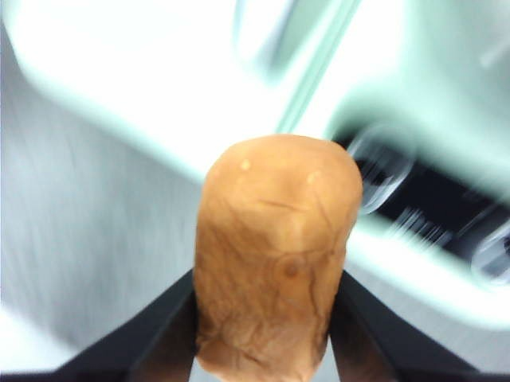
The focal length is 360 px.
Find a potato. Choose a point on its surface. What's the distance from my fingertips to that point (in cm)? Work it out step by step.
Where the fingertips would meet: at (264, 276), depth ≈ 12.3 cm
Potato: at (276, 251), depth ≈ 8.8 cm
Ahead = object depth − fingertip depth = 8.8 − 12.3 = -3.5 cm
Right of the fingertips ≈ 0.3 cm
Down from the fingertips ≈ -1.4 cm
Distance = √(ahead² + right² + down²) = √((-3.5)² + 0.3² + (-1.4)²) = 3.8 cm
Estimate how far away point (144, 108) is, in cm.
19.3
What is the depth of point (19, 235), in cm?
31.3
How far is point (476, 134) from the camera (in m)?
0.19
